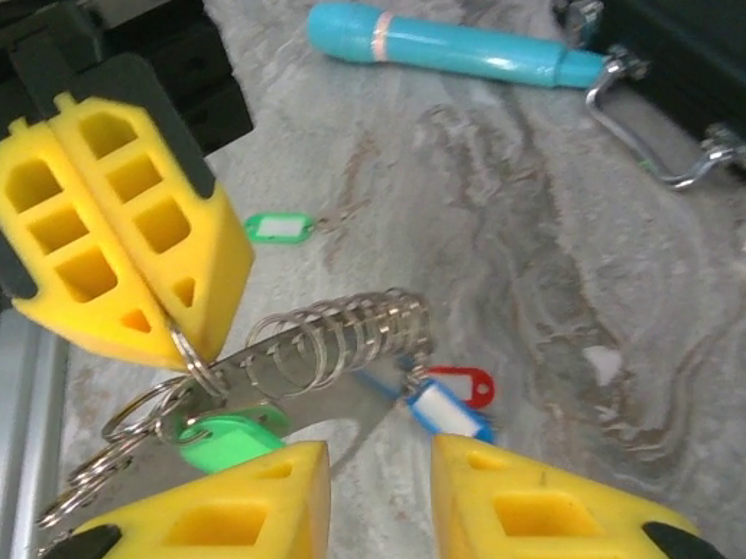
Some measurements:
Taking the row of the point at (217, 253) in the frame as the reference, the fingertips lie below it.
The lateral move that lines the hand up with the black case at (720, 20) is 20.8 centimetres right.
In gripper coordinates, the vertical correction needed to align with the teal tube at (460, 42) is 3.5 centimetres up.
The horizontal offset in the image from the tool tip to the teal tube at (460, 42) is 6.3 centimetres right.
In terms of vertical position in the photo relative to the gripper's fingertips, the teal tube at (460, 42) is further up.
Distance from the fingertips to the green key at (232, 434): 5.6 centimetres.
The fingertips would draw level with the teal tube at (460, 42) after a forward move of 37.2 centimetres.
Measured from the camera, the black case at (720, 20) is 33.6 centimetres away.
